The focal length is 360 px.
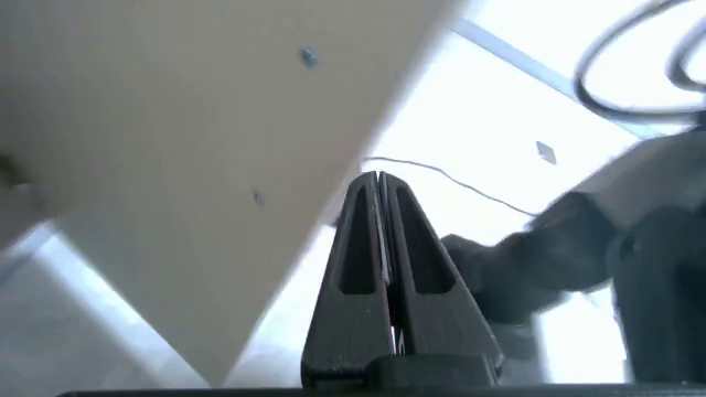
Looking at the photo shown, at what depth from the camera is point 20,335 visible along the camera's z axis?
1.895 ft

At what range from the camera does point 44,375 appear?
56.1 cm

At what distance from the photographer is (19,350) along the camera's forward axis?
56.8 centimetres
